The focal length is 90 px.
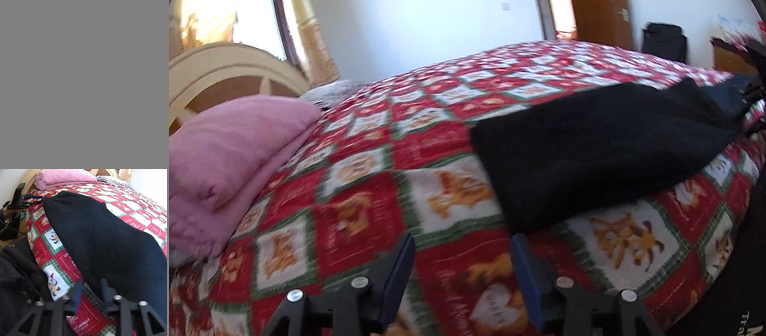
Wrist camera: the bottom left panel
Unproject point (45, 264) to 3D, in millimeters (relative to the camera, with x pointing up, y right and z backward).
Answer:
(-25, -79, -167)

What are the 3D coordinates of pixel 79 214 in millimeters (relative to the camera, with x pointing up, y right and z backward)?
(105, -13, -217)

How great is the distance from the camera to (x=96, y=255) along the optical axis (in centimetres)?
15.4

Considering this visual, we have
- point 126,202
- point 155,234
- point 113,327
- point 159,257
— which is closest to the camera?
point 113,327

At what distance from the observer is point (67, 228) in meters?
0.199

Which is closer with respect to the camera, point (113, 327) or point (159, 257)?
point (113, 327)

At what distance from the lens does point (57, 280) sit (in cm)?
14.5

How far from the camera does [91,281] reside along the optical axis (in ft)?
0.436

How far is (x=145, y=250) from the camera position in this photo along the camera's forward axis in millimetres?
137

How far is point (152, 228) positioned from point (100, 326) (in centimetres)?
33.7

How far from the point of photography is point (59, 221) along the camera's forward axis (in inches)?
8.58

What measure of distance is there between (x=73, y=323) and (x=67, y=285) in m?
0.068

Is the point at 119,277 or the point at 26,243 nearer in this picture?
the point at 119,277

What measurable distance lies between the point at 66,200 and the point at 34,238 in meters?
0.167

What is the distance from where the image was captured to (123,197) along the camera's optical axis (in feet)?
1.389

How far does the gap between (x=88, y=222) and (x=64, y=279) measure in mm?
135

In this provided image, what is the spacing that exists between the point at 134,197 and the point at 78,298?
0.730m

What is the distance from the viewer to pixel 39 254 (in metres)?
0.188

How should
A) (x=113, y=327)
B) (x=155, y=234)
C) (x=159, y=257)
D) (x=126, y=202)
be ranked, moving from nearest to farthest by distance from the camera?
(x=113, y=327) → (x=159, y=257) → (x=155, y=234) → (x=126, y=202)

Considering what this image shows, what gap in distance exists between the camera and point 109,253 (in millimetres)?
150

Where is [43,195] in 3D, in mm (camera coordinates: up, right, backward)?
(378, -270, -426)

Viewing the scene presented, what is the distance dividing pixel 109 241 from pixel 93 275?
0.234ft

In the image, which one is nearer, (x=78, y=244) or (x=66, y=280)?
(x=66, y=280)
